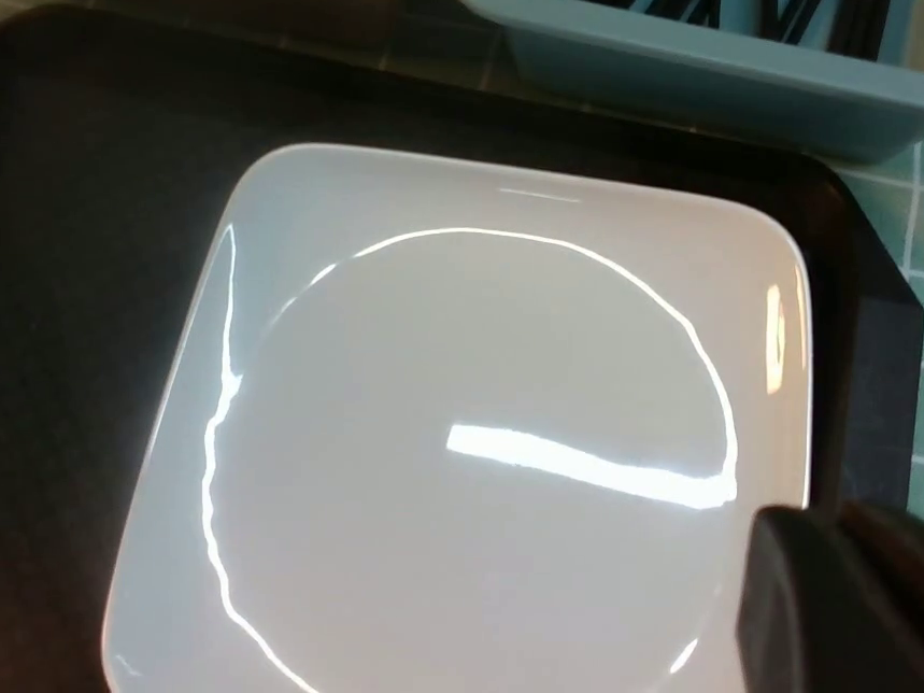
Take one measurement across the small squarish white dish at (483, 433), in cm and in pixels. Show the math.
Actual size ~ 24.6 cm
Edges: (158, 418), (809, 418)
Size in pixels = 809 - 158 = 651 px
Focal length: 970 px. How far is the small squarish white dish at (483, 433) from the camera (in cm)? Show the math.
Depth = focal length * actual size / size in pixels = 970 * 24.6 / 651 = 36.7 cm
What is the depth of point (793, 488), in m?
0.361
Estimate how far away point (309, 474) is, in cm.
37.1
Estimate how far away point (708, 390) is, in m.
0.376
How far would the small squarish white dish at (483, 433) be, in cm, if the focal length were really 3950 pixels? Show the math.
Depth = focal length * actual size / size in pixels = 3950 * 24.6 / 651 = 149.3 cm
